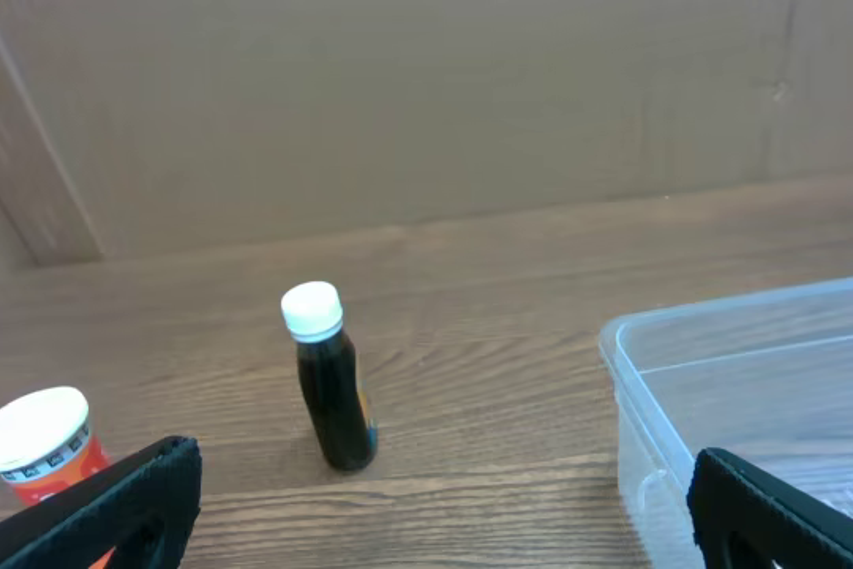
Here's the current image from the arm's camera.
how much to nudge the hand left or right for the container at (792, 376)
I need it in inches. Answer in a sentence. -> In the left-right direction, the container at (792, 376) is displaced from the claw by 7.4 inches right.
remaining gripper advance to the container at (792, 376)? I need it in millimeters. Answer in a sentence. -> The axial distance from the jaws to the container at (792, 376) is 156 millimeters.
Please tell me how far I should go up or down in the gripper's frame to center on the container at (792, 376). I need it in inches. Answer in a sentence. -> The up/down move of the end effector in its own frame that lines it up with the container at (792, 376) is 3.7 inches down.
